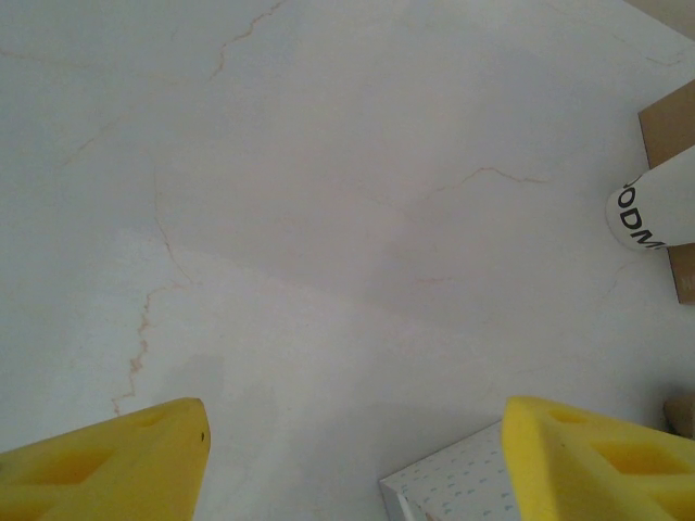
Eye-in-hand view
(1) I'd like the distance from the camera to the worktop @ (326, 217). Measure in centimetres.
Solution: 30.0
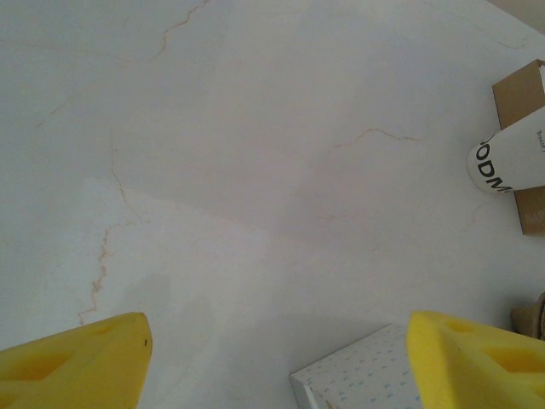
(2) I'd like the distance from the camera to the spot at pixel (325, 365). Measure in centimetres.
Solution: 26.3
